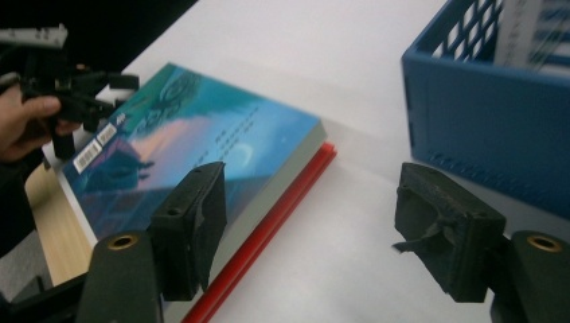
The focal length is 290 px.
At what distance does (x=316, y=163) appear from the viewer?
223 mm

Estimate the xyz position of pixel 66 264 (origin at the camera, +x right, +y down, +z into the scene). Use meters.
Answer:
(-0.241, 0.114, 0.320)

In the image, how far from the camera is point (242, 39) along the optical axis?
1.298 ft

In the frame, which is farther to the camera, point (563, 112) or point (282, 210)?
point (282, 210)

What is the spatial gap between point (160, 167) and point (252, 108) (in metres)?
0.09

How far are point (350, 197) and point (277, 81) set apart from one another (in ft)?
0.54

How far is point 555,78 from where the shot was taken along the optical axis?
0.10 m

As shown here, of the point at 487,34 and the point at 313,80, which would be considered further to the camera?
the point at 313,80

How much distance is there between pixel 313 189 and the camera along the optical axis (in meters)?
0.22

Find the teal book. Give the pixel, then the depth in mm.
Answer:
[194, 141], 238 mm

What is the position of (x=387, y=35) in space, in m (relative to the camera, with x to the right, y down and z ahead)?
(0.101, -0.123, 0.284)

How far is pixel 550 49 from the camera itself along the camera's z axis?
7.70 inches

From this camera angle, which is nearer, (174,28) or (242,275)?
(242,275)

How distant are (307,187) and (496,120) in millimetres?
127

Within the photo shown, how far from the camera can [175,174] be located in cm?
22.6

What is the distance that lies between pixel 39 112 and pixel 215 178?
34.8cm

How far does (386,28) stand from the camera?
29.0 centimetres

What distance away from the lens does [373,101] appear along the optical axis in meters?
0.25
